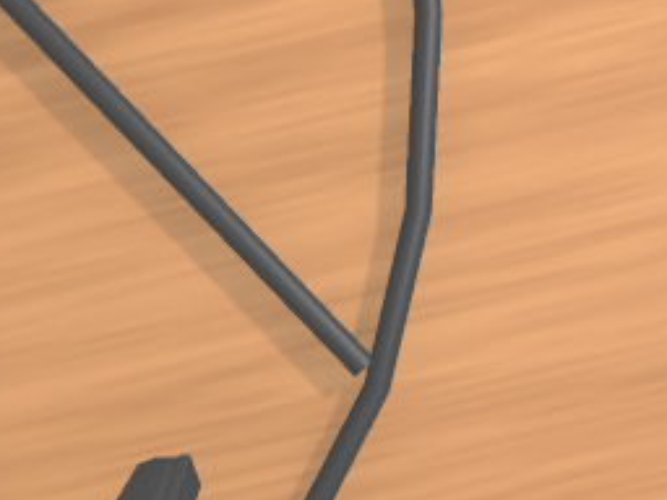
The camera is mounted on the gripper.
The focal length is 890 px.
The estimated depth of the spot at pixel (9,444) from the camera is 12.1 cm.
Looking through the camera, the spot at pixel (441,449) is about 11.2 cm away.
The distance of the spot at pixel (478,459) from the spot at pixel (9,444) is about 5.9 cm.
